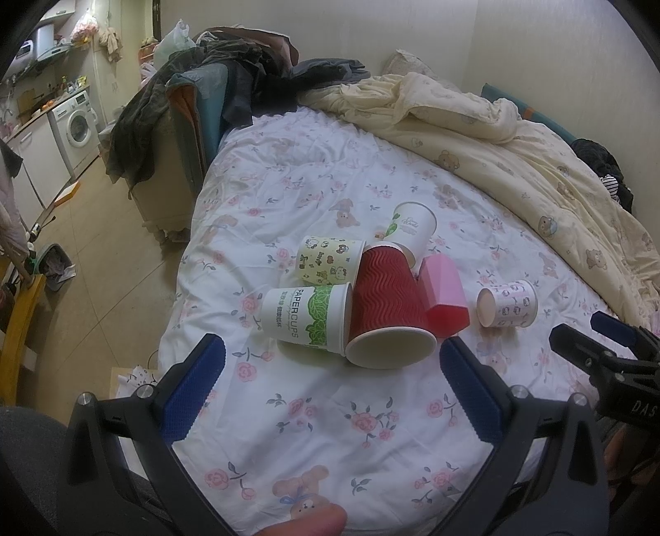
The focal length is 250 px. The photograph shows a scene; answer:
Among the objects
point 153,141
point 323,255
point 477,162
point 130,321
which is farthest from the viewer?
point 130,321

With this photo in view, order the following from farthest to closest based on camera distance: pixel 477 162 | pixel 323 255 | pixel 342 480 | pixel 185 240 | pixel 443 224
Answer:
pixel 185 240, pixel 477 162, pixel 443 224, pixel 323 255, pixel 342 480

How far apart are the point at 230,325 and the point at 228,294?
3.7cm

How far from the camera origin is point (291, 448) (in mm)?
181

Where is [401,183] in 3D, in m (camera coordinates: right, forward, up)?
(0.146, 0.504, 0.172)

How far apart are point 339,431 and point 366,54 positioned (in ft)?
5.836

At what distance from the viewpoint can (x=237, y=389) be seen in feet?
0.659

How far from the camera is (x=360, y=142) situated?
0.595 metres

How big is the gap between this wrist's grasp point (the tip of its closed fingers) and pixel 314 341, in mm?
98

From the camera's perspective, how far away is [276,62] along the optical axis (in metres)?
0.827

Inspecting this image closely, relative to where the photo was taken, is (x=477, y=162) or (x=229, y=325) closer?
(x=229, y=325)

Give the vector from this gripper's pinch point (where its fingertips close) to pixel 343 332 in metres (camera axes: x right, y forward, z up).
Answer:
(0.010, 0.083, -0.024)

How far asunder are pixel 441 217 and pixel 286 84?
2.545ft

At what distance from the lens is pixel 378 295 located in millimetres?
235

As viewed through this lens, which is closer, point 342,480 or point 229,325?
point 342,480

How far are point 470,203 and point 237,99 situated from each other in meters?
0.687

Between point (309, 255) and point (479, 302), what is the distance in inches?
9.33

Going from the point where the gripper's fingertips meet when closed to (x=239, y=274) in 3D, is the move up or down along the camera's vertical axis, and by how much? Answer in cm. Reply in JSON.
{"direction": "up", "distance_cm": 2.3}

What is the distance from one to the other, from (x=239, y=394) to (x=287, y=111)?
0.839 m

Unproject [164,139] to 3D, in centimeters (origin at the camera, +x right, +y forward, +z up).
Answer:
(-48.7, 55.6, 36.5)

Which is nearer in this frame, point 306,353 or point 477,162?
point 306,353

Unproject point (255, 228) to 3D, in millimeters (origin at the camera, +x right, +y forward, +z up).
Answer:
(-105, 338, 50)

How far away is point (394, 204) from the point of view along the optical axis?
1.473 feet

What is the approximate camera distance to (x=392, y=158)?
0.567 m

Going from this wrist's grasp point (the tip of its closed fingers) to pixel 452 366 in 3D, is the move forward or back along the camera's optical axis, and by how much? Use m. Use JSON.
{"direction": "back", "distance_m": 0.039}

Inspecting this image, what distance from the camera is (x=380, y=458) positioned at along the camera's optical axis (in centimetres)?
18.2

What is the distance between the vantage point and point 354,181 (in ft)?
1.559
